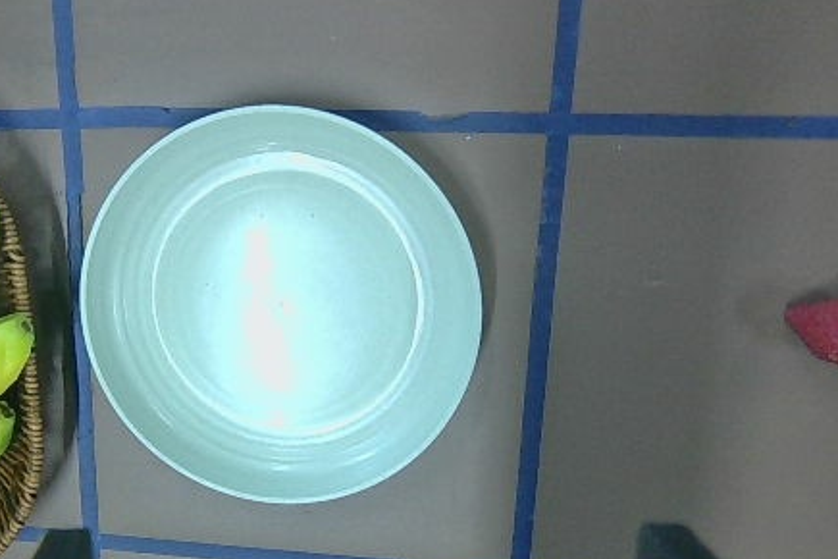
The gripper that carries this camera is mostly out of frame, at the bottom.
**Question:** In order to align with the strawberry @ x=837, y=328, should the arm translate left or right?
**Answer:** right

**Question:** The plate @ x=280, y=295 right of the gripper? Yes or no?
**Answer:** no

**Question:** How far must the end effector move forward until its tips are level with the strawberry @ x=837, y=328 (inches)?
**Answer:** 9.6 in

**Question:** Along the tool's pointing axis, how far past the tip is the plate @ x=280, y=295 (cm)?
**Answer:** 29.8 cm

